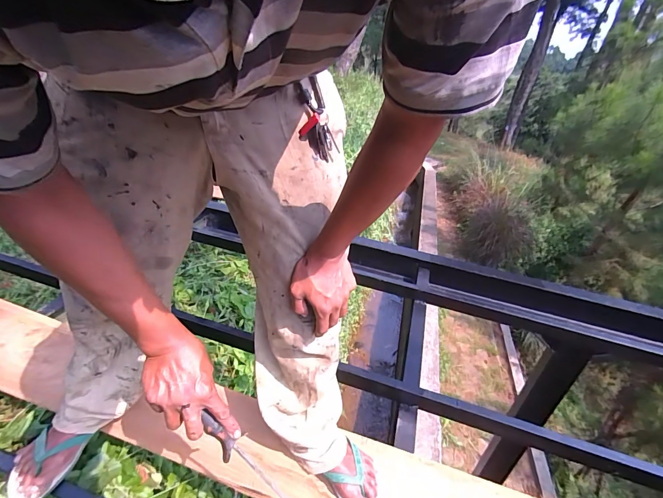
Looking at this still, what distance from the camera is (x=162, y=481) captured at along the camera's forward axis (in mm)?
1029

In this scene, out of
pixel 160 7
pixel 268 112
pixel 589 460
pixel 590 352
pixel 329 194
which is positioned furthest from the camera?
pixel 590 352

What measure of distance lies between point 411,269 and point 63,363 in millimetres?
1343

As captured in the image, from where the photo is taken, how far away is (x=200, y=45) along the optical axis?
18.7cm

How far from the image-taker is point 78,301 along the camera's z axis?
0.57m

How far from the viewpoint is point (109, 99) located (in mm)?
457

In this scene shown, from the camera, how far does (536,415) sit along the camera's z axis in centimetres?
164.8

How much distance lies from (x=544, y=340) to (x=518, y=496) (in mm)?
1048

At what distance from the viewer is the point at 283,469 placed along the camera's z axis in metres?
0.75

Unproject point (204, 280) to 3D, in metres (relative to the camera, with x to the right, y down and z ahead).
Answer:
(-0.629, 0.158, 1.686)

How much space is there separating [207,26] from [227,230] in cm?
148.7

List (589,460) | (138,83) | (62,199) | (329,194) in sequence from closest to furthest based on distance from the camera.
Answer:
(138,83)
(62,199)
(329,194)
(589,460)

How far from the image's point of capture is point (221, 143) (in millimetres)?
488

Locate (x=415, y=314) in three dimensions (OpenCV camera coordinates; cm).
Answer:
(33.3, 26.2, 134.9)

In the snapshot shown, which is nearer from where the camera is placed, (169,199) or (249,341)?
(169,199)

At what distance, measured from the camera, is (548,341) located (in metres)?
1.62

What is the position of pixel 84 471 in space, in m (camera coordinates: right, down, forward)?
(-0.623, 0.560, 0.857)

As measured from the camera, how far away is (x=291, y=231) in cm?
54.5

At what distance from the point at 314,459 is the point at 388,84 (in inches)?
28.05

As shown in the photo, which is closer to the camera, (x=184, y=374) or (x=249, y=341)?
(x=184, y=374)

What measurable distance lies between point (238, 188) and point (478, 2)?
0.39 meters

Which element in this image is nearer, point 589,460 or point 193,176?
point 193,176
